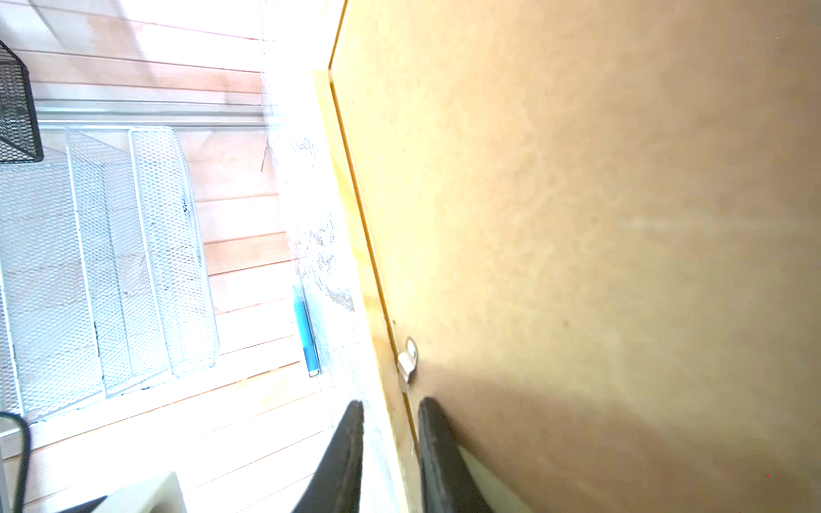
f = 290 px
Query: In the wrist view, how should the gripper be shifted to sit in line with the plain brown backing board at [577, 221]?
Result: Right by 0.028 m and up by 0.072 m
